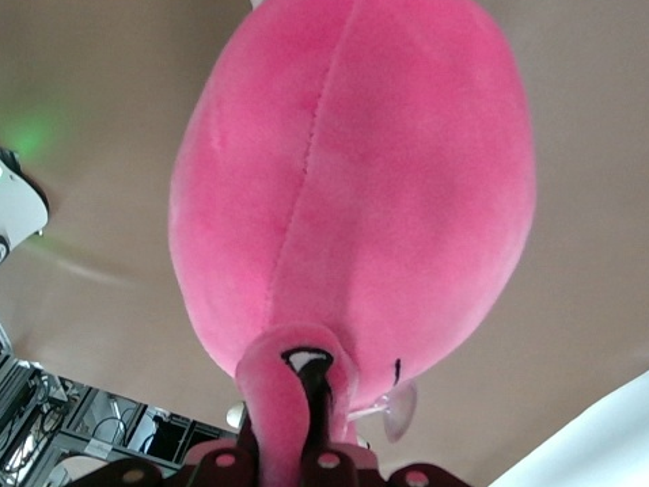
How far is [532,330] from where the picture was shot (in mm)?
772

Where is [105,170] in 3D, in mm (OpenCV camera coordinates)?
(-314, -105, 750)

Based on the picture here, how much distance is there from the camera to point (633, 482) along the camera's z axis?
1.038 meters

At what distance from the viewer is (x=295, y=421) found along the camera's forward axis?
129 mm

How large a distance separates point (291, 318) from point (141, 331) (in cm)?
98.8

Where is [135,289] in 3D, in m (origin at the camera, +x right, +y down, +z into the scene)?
(-0.346, 0.085, 0.957)

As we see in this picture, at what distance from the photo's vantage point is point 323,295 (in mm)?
162

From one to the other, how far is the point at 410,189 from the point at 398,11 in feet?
0.222

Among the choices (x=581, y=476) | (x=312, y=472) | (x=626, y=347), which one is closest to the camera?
(x=312, y=472)

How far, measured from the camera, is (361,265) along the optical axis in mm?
165

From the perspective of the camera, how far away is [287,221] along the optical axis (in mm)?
167

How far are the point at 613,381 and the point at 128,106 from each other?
811 millimetres

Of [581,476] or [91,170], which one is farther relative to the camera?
[581,476]

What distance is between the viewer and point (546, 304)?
28.65 inches

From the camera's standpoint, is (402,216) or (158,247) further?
(158,247)

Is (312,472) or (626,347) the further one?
(626,347)

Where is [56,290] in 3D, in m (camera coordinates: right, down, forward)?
(-0.529, 0.094, 1.030)

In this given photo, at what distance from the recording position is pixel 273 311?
16.1cm

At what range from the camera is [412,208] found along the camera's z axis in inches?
6.79

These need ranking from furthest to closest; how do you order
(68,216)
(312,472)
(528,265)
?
(68,216), (528,265), (312,472)

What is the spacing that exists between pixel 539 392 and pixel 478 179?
2.667 feet

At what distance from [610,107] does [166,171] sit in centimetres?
54.1

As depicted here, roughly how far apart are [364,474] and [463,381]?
0.844m
